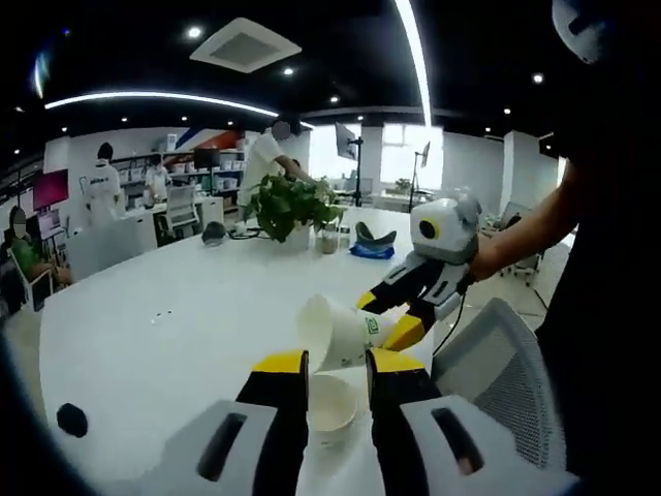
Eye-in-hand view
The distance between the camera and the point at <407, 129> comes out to 5.0 m.
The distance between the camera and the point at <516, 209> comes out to 2.3 m.
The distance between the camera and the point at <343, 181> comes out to 5.5 m.
